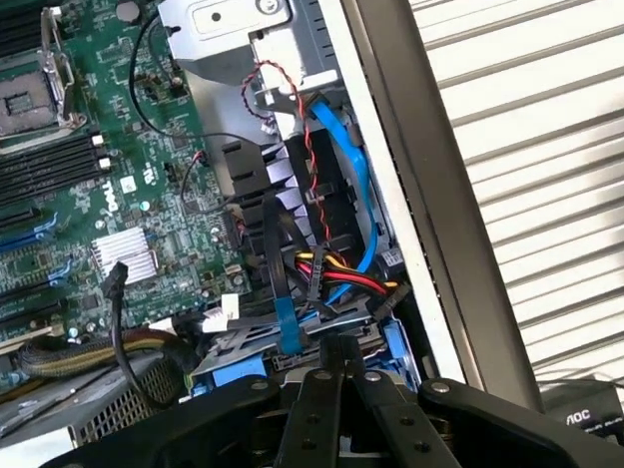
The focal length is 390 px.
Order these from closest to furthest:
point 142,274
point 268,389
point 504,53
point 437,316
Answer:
point 268,389
point 437,316
point 142,274
point 504,53

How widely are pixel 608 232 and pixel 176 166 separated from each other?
42.2 centimetres

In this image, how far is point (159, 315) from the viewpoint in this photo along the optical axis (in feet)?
1.114

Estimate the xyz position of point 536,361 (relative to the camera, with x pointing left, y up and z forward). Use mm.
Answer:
(-220, -125, 381)

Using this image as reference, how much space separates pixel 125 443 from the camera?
0.254ft

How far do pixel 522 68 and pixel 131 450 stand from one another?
1.471 ft

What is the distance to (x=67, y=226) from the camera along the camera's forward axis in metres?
0.340

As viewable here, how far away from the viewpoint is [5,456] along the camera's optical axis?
0.188 m

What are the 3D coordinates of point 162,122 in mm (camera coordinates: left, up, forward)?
(133, 99, 348)

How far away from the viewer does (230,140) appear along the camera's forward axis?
0.356 m

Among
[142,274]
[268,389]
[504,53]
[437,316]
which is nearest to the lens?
[268,389]

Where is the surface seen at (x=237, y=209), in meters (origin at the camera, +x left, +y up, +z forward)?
(0.066, 0.022, 0.347)

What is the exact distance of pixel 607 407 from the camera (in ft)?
1.167

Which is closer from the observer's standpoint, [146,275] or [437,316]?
[437,316]

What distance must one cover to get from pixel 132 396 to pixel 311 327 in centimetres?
13.1

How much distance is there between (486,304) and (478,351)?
0.024m

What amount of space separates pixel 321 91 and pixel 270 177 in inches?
2.70

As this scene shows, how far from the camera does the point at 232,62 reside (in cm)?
28.3

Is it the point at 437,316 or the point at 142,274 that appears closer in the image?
the point at 437,316

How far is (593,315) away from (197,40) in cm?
43.2

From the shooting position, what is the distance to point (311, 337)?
0.212 metres

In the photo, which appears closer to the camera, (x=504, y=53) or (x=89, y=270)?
(x=89, y=270)

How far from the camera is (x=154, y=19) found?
1.140ft
